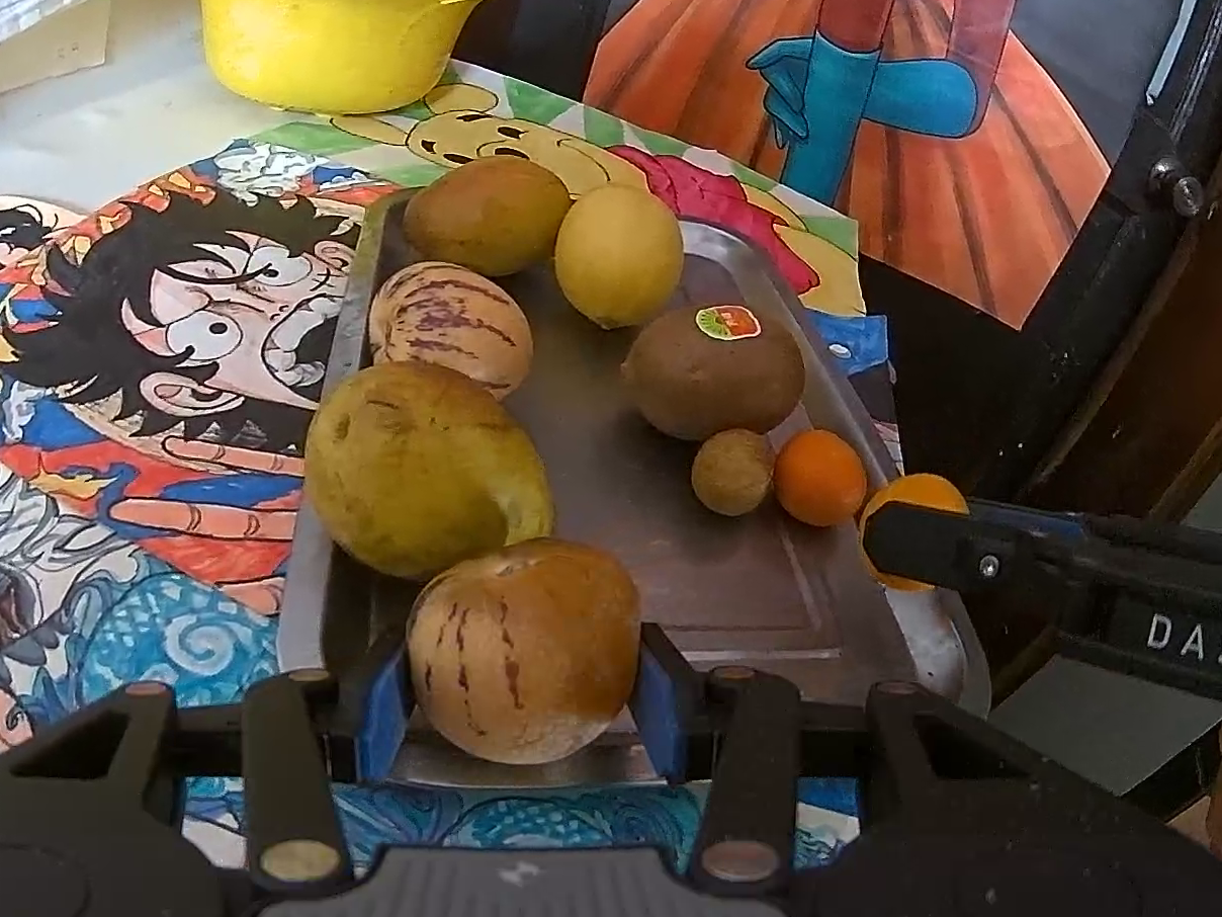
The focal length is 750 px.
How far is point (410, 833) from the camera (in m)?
0.147
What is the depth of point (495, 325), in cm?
22.7
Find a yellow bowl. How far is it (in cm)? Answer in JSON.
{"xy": [331, 35], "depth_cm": 38.1}
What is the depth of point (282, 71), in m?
0.400
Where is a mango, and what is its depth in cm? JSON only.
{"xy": [424, 481], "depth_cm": 16.5}
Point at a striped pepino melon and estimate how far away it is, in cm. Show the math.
Position in the image: (448, 331)
Opposite edges: (372, 301), (533, 348)
Size in the image = √((533 − 372)² + (348 − 301)²) = 168 px
True size ≈ 5.3 cm
Depth = focal length × true size ÷ size in the image = 750 × 5.3 ÷ 168 = 23.7 cm
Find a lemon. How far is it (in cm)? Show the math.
Position in the image: (618, 254)
Opposite edges: (610, 185), (626, 327)
Size in the image = √((626 − 610)² + (327 − 185)²) = 143 px
True size ≈ 6.0 cm
Depth = focal length × true size ÷ size in the image = 750 × 6.0 ÷ 143 = 31.5 cm
